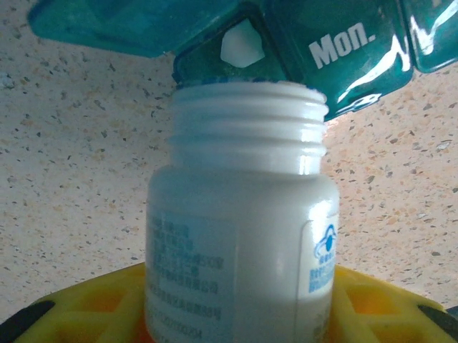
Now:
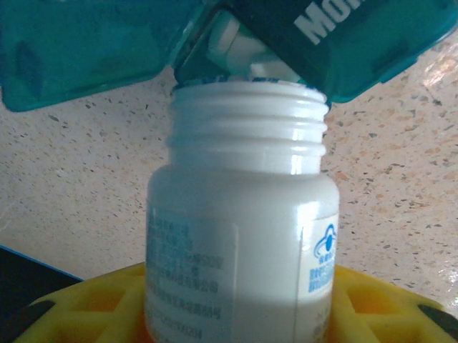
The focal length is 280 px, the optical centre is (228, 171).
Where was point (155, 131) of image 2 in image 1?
[74, 179]
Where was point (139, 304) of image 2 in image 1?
on the gripper
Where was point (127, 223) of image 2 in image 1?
[21, 276]
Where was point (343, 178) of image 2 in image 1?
hidden
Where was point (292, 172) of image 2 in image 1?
moved
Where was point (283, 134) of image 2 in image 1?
moved
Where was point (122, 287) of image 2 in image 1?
on the gripper
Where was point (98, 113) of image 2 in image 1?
[10, 159]
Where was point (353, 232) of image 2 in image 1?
hidden
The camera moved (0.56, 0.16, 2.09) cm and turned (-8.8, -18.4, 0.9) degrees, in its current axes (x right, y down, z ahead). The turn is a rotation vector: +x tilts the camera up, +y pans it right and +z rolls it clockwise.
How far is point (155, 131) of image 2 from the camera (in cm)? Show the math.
Match in image 1: (74, 179)
Lens distortion: small
Without the rotation = (74, 179) rotated by (8.8, 18.4, -0.9) degrees = (176, 138)
Disparity in x = 176 - 155 = 21 px
Pixels from centre = 176 - 228 = -52 px
Depth = (focal length × move right - pixels from centre × move ahead) / disparity = (280 × 0.56 - (-52) × 2.09) / 21 = (156.8 - (-108.68)) / 21 = 265.48 / 21 = 12.6 cm
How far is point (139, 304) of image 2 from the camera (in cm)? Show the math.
Match in image 1: it moves with the camera, so can't triangulate
Depth ≈ 6.5 cm
